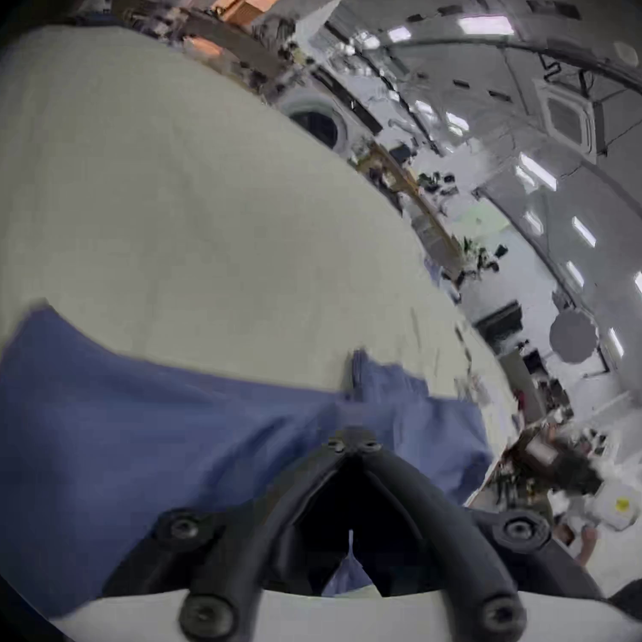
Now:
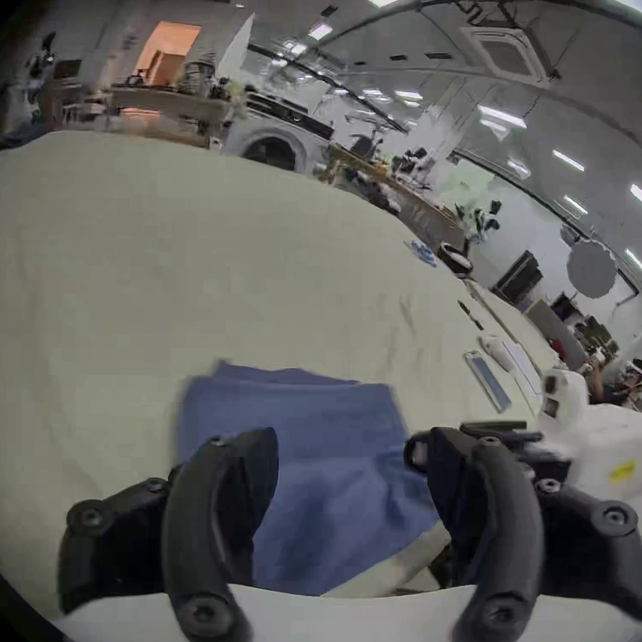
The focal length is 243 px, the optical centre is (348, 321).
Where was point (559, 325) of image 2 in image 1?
[527, 378]
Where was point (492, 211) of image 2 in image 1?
[497, 254]
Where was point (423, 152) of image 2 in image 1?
[451, 178]
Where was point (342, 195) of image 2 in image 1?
[372, 190]
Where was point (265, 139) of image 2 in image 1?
[314, 112]
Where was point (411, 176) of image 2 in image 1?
[432, 197]
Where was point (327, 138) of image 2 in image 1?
[374, 133]
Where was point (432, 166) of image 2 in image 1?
[455, 195]
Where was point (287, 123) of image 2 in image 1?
[342, 105]
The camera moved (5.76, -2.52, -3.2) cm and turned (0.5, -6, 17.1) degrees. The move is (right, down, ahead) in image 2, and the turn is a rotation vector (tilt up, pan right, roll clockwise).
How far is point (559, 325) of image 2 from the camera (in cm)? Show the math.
In image 1: (527, 378)
Lens distortion: too large to triangulate
Depth by eye ≈ 266.5 cm
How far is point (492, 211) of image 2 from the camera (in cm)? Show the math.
In image 1: (497, 254)
Lens distortion: too large to triangulate
Depth by eye ≈ 354.6 cm
